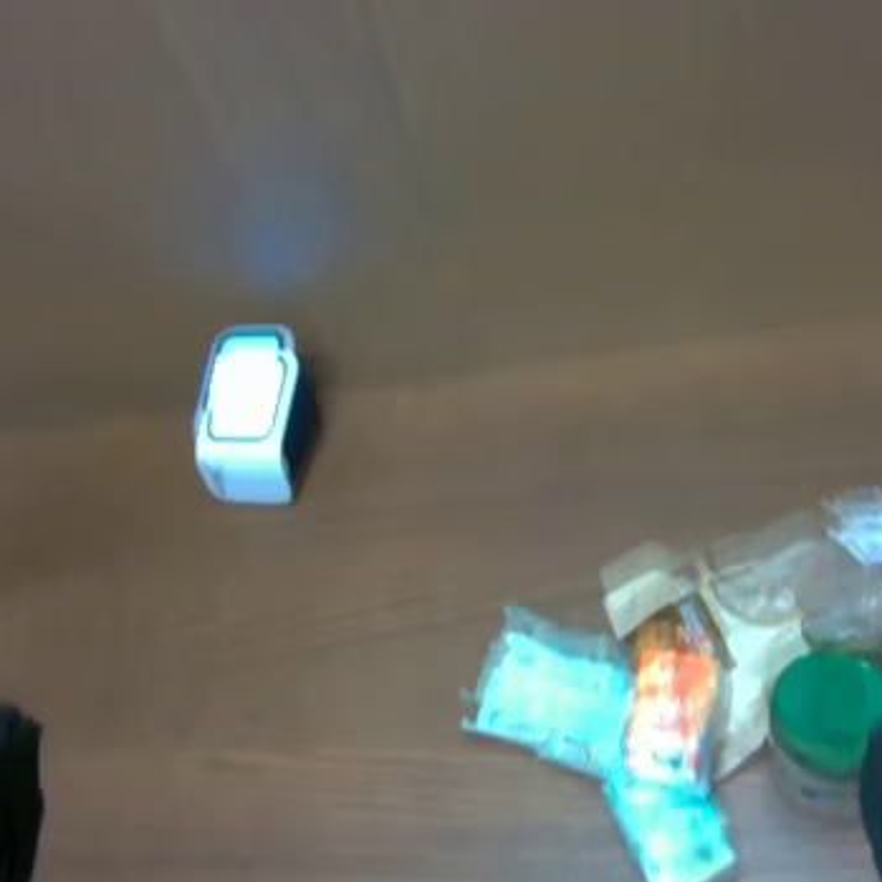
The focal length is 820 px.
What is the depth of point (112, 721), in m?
0.65
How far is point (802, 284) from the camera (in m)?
0.70
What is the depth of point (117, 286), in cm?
78.5
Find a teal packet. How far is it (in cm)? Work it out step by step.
Position in the image: (670, 820)
Endpoints: (631, 847), (715, 807)
Apparent span = sqrt((715 - 631)^2 + (847 - 807)^2) = 93 px
True span: about 5.5 cm
Depth = focal length * true span / apparent span = 820 * 5.5 / 93 = 48.5 cm
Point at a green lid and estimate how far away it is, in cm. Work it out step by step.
Position in the image: (835, 698)
Endpoints: (796, 756), (861, 657)
Apparent span = sqrt((861 - 796)^2 + (756 - 657)^2) = 118 px
True span: about 6.6 cm
Depth = focal length * true span / apparent span = 820 * 6.6 / 118 = 45.9 cm
